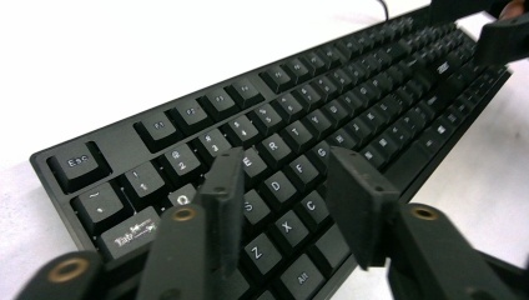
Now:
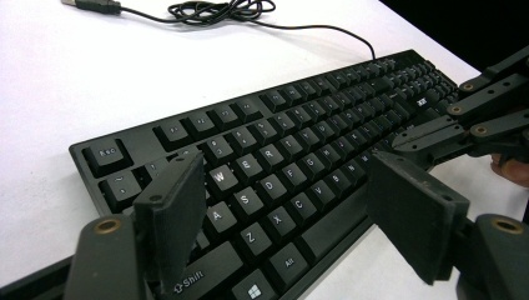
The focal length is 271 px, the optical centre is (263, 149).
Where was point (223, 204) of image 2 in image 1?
hidden
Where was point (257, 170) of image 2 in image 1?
[261, 168]
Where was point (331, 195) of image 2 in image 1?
hidden
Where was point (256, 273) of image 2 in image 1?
[265, 295]
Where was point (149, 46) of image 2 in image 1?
[125, 18]
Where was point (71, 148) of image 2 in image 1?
[33, 157]
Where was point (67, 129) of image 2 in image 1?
[32, 129]
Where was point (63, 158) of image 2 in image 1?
[25, 167]
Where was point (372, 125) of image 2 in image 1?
[390, 101]
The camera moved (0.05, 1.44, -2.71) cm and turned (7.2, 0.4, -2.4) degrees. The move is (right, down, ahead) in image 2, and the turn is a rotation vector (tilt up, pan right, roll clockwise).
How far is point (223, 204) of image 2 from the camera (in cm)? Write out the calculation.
Same point in image 1: hidden, so can't triangulate
Depth by eye: about 14.4 cm
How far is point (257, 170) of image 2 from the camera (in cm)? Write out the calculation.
Same point in image 1: (261, 168)
Lens distortion: small
With the camera's turn undone = (261, 168) rotated by (-7.2, -0.4, 2.4) degrees = (258, 203)
Shift in y = 203 - 170 = 33 px
Pixels from centre = 203 - 149 = 54 px
Depth = (focal length * move down - pixels from centre * move ahead) / shift = (271 * 1.44 - 54 * (-2.71)) / 33 = (390.24 - (-146.34)) / 33 = 536.58 / 33 = 16.3 cm
